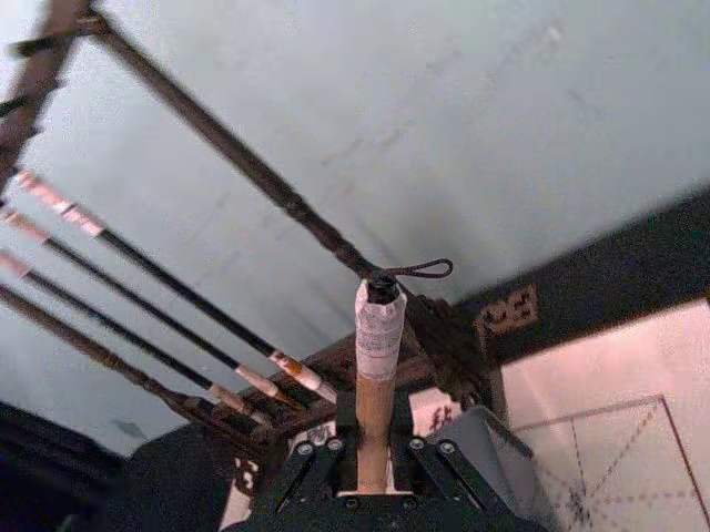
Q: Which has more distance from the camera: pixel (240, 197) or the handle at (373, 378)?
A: pixel (240, 197)
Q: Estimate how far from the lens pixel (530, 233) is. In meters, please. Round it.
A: 0.36m
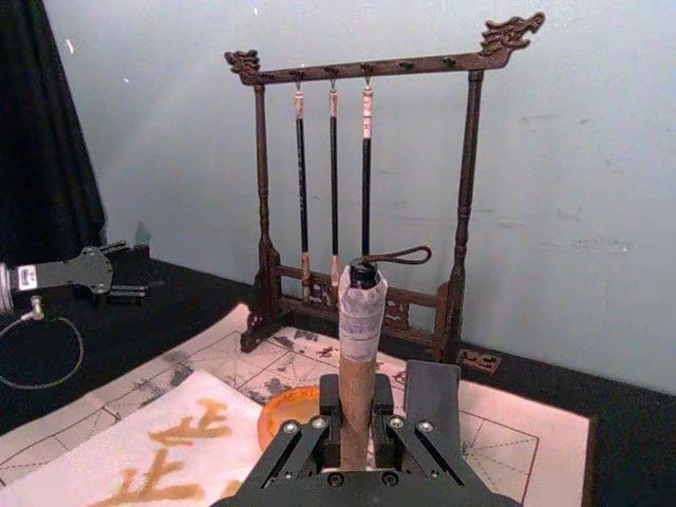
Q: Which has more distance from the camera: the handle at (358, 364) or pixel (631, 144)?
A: pixel (631, 144)
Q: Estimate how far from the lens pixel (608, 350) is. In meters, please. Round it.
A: 0.47m
